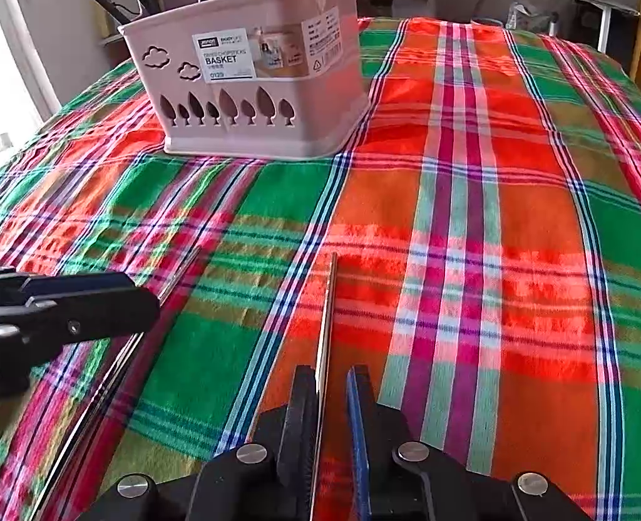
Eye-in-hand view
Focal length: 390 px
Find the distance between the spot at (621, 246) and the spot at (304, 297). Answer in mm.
around 160 millimeters
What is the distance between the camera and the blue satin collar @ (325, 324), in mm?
not visible
